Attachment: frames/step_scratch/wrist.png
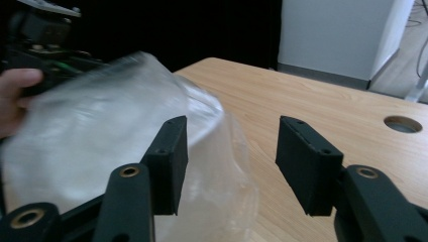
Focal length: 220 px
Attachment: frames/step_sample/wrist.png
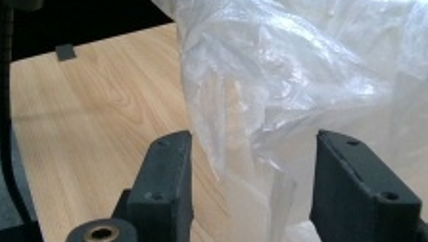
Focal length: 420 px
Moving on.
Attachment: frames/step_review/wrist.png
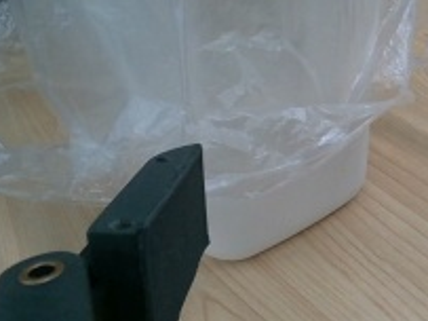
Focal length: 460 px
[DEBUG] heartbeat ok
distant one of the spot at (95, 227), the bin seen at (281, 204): the bin seen at (281, 204)
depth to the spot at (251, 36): 14.4 centimeters
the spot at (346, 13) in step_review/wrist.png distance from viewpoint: 15.2 centimeters
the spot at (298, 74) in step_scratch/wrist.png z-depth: 192.7 centimeters
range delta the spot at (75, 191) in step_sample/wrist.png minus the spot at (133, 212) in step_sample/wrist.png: 22.4 centimeters
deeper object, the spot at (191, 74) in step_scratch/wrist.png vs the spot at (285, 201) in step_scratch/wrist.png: the spot at (191, 74) in step_scratch/wrist.png
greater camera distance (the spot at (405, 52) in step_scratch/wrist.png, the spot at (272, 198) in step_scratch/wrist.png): the spot at (405, 52) in step_scratch/wrist.png
